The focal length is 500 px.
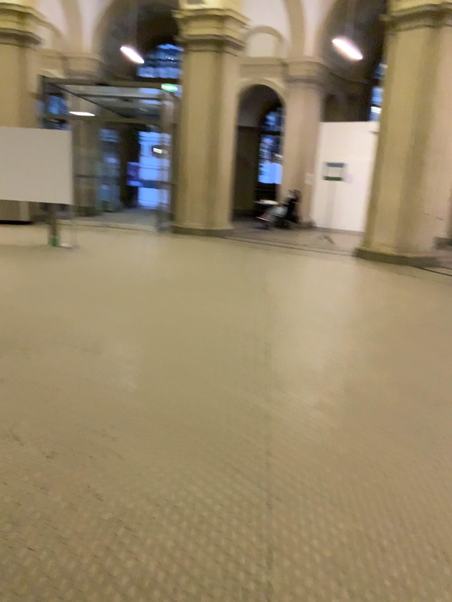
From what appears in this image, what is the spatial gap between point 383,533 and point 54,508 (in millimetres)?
1324

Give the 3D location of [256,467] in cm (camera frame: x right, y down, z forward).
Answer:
(15, 83, 239)

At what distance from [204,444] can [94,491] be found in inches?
25.0

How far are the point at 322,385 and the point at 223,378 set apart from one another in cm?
67

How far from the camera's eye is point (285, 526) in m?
2.00

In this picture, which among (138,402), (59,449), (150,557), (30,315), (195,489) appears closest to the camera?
(150,557)

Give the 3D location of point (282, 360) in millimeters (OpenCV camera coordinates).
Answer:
(443, 505, 3865)

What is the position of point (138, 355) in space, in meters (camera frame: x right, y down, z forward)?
(-0.65, 0.46, 3.80)

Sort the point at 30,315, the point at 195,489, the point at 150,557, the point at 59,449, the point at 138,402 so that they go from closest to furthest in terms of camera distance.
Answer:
the point at 150,557
the point at 195,489
the point at 59,449
the point at 138,402
the point at 30,315

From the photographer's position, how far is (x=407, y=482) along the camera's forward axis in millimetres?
2348

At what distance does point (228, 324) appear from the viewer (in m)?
4.69

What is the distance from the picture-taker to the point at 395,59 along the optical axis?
3.10 meters

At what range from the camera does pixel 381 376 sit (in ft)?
11.9

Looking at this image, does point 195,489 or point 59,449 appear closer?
point 195,489

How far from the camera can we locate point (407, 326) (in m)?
4.91

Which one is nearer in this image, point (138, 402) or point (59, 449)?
point (59, 449)

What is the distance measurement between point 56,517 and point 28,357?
1836mm

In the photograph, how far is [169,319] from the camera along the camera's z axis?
4.72 metres

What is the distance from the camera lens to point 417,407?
3.16 meters

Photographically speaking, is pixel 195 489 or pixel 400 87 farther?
pixel 400 87

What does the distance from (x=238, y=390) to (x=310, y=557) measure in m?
1.48

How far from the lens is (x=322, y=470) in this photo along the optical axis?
7.88 ft

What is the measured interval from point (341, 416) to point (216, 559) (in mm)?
1391
